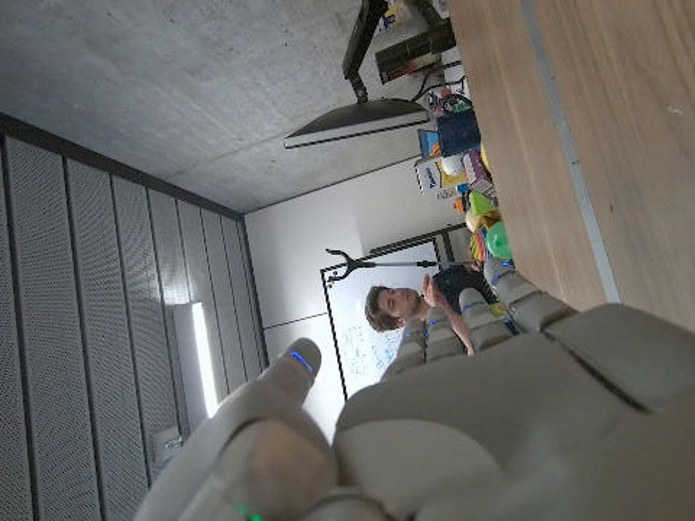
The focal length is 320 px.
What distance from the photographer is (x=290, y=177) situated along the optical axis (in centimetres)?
230.3

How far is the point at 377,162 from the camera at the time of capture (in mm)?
2352

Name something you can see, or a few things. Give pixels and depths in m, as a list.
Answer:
- table [691, 161]: 0.135 m

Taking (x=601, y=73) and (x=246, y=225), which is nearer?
(x=601, y=73)

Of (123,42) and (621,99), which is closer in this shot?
(621,99)

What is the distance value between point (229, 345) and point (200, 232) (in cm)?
71.0

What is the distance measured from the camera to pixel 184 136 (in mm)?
1676

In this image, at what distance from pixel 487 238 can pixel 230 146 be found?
160.0 centimetres

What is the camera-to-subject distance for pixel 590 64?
194mm

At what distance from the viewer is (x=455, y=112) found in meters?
0.70

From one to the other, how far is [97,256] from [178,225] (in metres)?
0.56

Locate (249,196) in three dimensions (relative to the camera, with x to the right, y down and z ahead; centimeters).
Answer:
(-70.4, -42.8, 244.7)

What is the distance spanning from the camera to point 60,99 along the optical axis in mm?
1339

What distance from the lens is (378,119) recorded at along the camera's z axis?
0.80 metres

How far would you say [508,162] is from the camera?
1.299ft

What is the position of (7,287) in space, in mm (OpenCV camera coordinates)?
(-1167, 90, 1212)

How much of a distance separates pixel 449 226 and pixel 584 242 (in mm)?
1809

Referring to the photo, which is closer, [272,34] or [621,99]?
[621,99]
